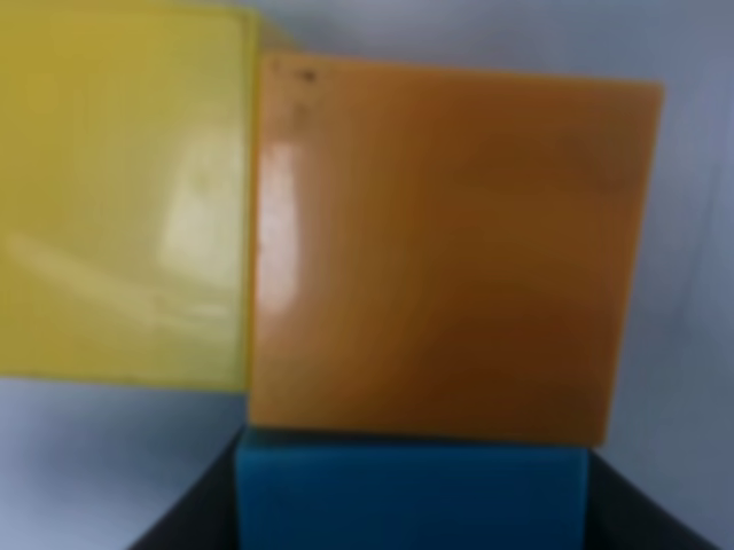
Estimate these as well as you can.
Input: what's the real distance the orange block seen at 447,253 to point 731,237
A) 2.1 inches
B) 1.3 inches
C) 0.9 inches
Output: A) 2.1 inches
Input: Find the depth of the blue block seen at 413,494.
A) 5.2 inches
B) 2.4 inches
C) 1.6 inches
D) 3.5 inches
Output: D) 3.5 inches
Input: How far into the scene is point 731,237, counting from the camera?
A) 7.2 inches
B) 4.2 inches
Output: B) 4.2 inches
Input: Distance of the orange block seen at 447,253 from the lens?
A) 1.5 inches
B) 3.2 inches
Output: B) 3.2 inches
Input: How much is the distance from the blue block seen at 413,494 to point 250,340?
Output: 1.1 inches
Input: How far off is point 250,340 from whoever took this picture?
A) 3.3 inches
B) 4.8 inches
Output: A) 3.3 inches
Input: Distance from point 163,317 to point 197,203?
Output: 0.6 inches
